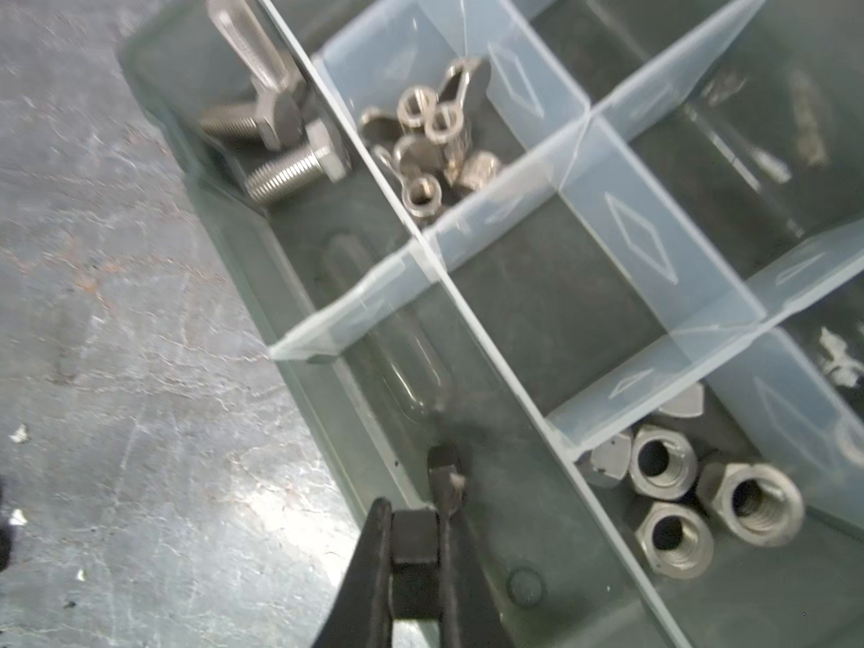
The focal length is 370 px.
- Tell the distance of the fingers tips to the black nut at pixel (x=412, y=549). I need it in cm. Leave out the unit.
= 1.7
